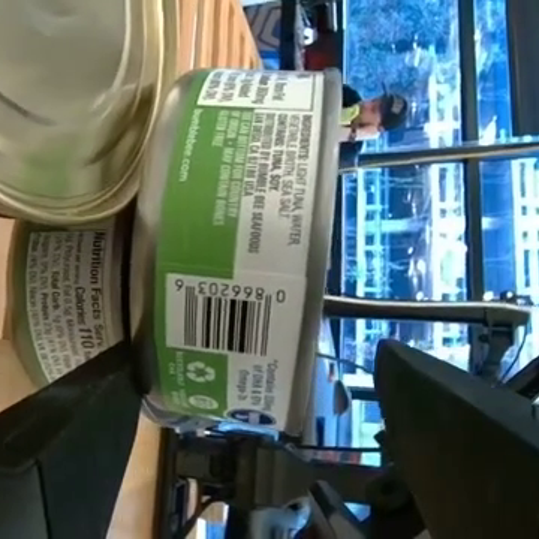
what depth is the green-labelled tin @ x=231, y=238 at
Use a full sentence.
The distance between the lens and the green-labelled tin @ x=231, y=238 is 3.4 in.
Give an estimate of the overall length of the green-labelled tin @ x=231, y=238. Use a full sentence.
Based on the photo, the length of the green-labelled tin @ x=231, y=238 is estimated at 2.8 in.
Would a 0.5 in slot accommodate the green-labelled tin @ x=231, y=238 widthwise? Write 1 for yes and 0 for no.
0
